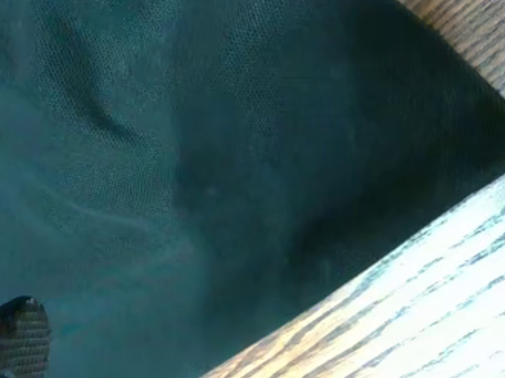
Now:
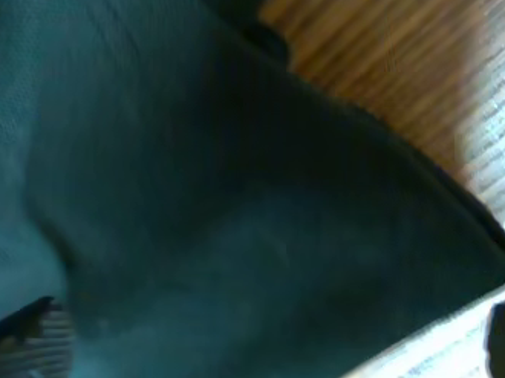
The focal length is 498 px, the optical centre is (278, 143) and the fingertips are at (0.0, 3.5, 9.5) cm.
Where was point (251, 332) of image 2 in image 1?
[321, 210]
